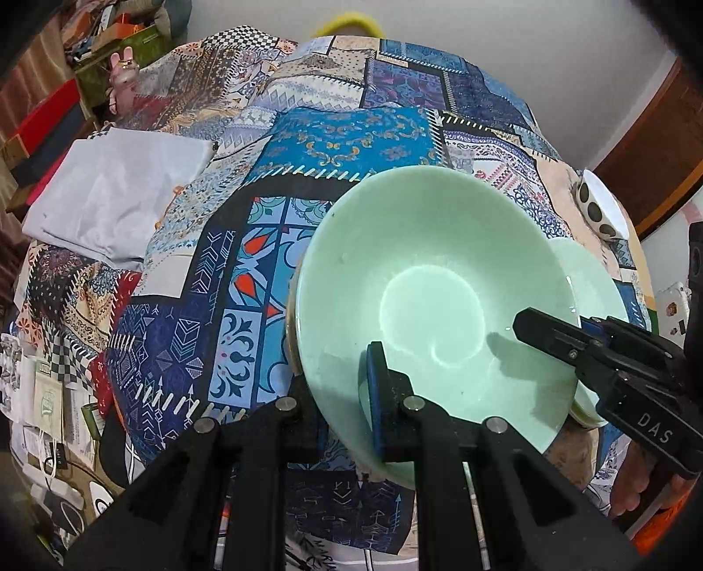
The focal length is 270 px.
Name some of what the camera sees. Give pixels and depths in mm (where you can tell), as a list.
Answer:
- folded grey cloth [114, 193]
- mint green bowl [435, 303]: 149 mm

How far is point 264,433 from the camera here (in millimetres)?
64

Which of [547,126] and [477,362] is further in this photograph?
[547,126]

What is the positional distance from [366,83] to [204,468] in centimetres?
61.9

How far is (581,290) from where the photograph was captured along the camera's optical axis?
0.707 feet

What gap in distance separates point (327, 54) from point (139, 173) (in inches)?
21.07

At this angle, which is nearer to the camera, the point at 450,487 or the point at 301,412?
the point at 450,487

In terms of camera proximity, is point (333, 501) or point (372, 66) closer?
point (333, 501)

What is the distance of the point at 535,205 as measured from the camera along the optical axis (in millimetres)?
257

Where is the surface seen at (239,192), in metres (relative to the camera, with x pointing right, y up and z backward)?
(-0.103, 0.083, -0.221)

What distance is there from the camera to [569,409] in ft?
0.308

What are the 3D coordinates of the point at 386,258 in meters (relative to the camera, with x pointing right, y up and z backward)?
(0.018, 0.013, -0.141)

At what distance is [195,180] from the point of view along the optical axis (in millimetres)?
304

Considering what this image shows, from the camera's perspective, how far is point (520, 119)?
480mm

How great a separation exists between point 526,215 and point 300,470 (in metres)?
0.197

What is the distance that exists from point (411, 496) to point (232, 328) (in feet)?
0.528

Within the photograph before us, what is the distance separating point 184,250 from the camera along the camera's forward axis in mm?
187

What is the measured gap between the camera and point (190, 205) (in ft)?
0.852
